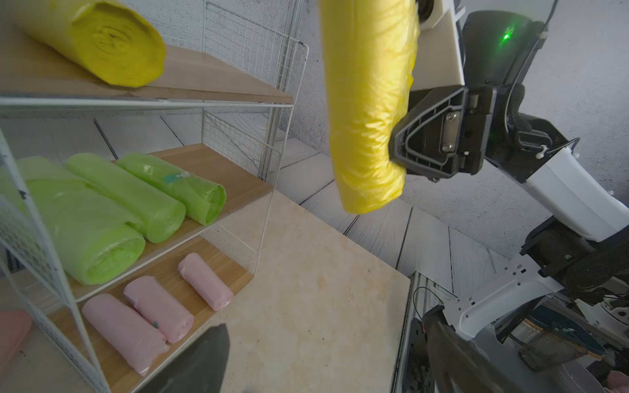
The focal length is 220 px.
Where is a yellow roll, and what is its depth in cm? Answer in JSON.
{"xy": [370, 30], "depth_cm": 10.9}
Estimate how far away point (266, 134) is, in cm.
85.1
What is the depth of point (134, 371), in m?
0.337
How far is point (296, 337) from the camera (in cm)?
48.1
